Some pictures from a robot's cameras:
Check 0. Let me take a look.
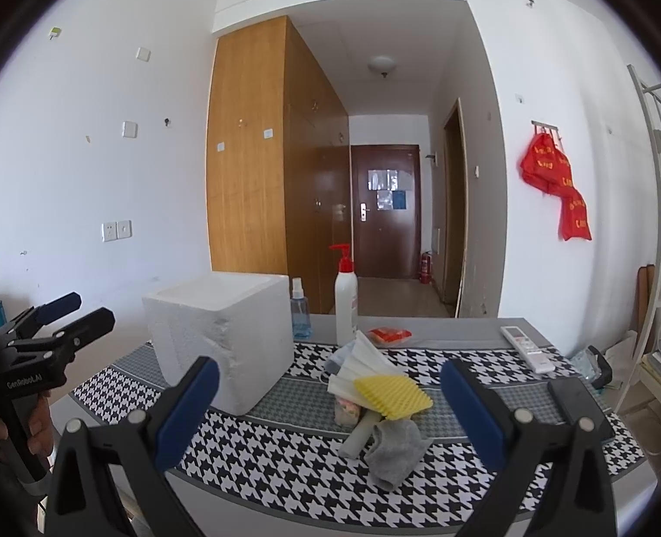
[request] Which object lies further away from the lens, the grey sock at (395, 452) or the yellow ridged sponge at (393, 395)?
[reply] The yellow ridged sponge
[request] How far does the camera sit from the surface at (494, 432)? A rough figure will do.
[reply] 6 cm
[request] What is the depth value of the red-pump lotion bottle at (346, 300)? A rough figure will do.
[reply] 49 cm
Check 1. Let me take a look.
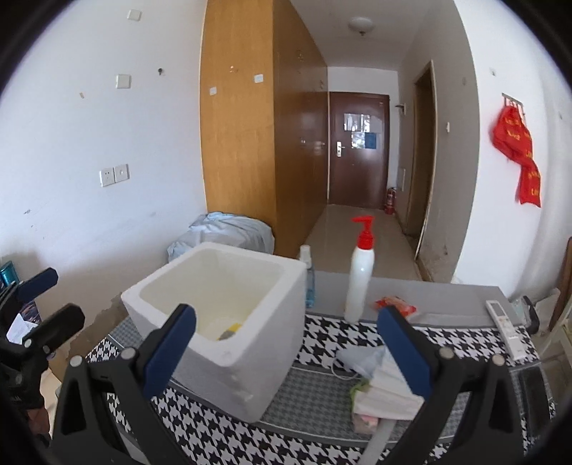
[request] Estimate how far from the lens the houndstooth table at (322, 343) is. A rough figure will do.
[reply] 34 cm
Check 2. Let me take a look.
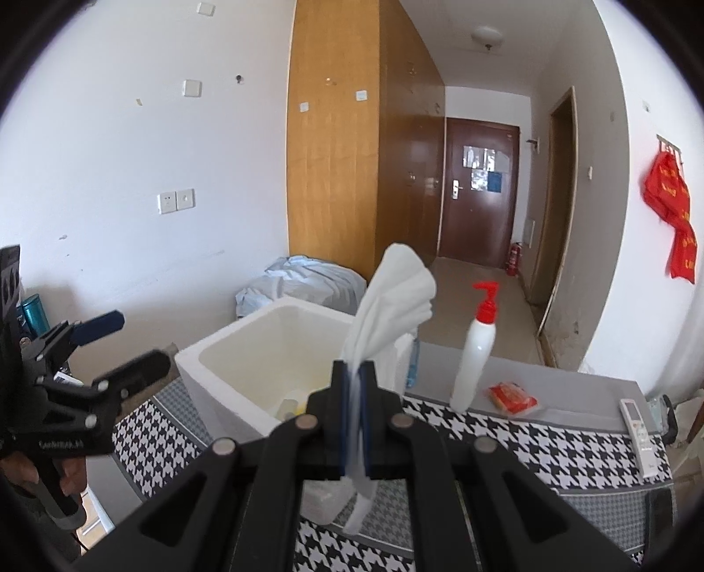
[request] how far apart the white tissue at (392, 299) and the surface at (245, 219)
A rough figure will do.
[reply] 137 cm
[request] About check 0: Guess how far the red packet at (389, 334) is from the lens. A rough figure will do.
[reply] 51 cm
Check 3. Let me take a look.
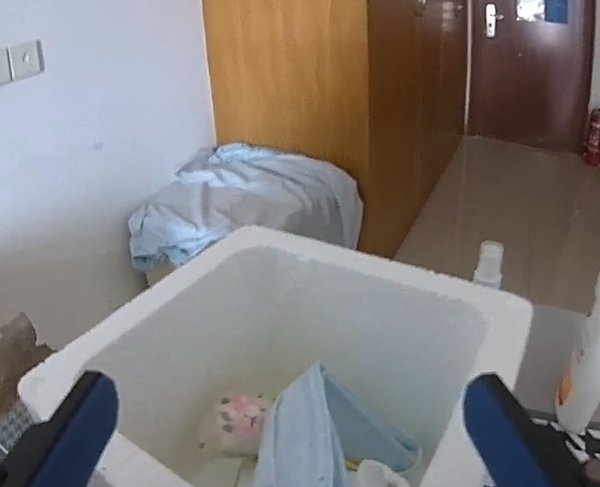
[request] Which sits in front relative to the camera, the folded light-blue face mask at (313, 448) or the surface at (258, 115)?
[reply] The folded light-blue face mask at (313, 448)
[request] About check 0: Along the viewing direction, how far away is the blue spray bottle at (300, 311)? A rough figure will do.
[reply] 55 cm
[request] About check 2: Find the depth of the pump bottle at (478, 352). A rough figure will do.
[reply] 32 cm
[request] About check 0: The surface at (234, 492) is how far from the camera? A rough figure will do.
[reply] 19 cm
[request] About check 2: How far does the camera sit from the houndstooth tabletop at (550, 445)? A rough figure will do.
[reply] 27 cm
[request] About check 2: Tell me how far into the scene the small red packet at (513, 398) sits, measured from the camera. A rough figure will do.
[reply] 35 cm
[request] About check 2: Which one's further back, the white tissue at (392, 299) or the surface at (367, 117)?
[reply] The surface at (367, 117)
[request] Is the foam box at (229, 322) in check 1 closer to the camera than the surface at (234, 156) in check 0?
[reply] Yep
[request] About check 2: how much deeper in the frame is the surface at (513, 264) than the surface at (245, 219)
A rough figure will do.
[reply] 180 cm
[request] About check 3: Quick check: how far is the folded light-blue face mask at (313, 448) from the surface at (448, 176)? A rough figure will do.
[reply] 278 cm
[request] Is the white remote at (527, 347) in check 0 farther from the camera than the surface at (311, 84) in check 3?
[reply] Nope
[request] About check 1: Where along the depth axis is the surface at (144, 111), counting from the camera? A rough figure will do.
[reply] 88 cm
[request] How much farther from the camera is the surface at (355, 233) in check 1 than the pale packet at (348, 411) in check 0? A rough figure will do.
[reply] 239 cm
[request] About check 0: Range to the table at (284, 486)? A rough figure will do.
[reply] 20 cm
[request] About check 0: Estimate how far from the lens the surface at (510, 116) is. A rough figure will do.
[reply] 103 cm
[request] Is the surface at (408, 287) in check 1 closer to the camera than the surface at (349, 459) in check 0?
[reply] Nope
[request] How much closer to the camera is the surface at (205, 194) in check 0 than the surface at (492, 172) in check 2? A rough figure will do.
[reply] 132 cm
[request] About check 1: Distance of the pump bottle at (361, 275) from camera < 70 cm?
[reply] Yep
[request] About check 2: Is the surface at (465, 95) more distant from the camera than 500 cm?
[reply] Nope
